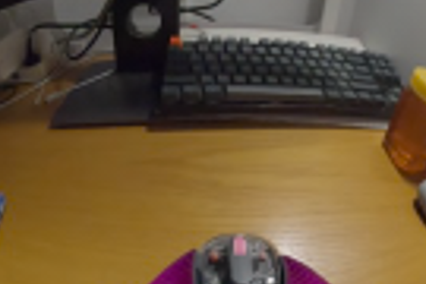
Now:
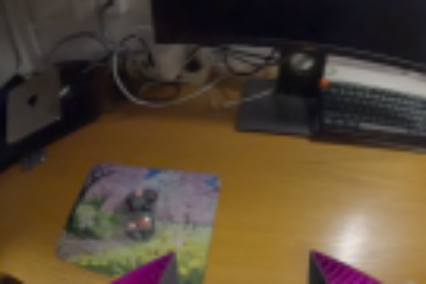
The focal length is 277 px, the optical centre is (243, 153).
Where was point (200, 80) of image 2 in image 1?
[38, 76]
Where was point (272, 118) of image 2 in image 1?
[100, 104]
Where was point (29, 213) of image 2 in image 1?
out of view
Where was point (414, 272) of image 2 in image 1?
out of view
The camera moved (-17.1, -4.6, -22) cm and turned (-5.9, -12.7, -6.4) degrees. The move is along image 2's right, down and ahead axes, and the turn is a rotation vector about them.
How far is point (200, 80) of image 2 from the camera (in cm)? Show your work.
In image 1: (38, 76)
Lens distortion: too large to triangulate
Depth ≈ 68.1 cm
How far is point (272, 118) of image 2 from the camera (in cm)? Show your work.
In image 1: (100, 104)
Lens distortion: too large to triangulate
Depth ≈ 58.6 cm
